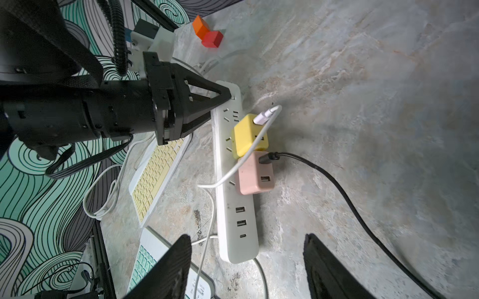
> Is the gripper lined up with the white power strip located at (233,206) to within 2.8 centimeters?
no
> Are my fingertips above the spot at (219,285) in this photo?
yes
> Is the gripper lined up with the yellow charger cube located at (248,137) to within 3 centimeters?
yes
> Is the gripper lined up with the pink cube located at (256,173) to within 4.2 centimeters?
yes
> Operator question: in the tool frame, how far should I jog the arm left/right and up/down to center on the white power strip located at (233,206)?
left: 1.3 centimeters, down: 5.3 centimeters
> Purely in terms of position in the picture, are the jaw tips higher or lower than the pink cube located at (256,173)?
lower
